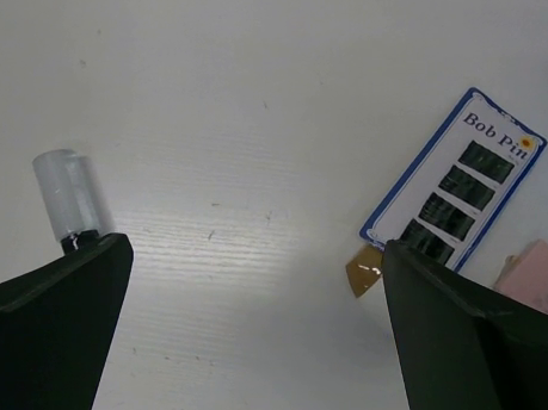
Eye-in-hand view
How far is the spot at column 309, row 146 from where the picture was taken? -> 396mm.
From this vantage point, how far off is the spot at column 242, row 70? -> 407mm.
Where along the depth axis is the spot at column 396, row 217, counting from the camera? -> 365mm.
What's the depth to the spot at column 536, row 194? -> 386mm.
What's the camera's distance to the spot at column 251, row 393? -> 369mm.
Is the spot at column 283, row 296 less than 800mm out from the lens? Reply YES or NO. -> YES.
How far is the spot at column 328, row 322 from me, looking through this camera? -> 375mm.
